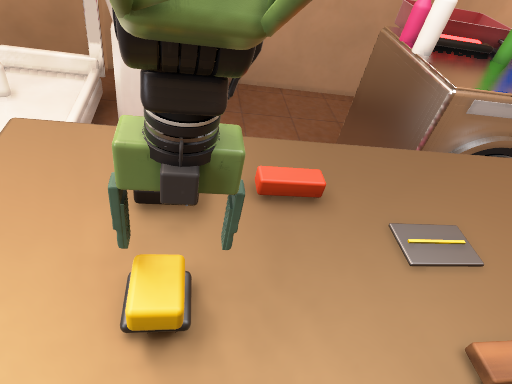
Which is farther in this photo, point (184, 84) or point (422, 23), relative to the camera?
point (422, 23)

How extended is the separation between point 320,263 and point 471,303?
0.232m

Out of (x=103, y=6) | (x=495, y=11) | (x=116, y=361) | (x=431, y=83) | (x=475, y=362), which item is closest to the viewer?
(x=116, y=361)

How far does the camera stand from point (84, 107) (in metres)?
1.805

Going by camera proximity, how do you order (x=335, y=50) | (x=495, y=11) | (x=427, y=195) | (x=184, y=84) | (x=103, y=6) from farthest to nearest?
(x=335, y=50)
(x=103, y=6)
(x=495, y=11)
(x=427, y=195)
(x=184, y=84)

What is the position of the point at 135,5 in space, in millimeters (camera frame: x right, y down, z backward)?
(-50, -77, -146)

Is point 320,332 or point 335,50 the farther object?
point 335,50

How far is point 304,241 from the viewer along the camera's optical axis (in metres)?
0.563

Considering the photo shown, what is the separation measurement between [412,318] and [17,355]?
481 mm

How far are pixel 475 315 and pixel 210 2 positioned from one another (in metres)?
0.559

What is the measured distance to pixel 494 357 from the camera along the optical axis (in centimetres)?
44.5

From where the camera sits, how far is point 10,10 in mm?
2280

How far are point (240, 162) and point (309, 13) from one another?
2.564m

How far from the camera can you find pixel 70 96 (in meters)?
1.916

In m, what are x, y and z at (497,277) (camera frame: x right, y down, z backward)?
(0.395, 0.140, -0.580)

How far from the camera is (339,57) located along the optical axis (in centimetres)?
277.3

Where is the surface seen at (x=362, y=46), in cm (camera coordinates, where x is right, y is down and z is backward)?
(82.1, -112.1, -273.6)

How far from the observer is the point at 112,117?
2.155 metres

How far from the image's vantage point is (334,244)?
1.869ft

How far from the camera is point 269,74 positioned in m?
2.795

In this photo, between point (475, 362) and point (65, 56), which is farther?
point (65, 56)

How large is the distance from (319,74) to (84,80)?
67.87 inches

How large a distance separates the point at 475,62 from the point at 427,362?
4.299ft
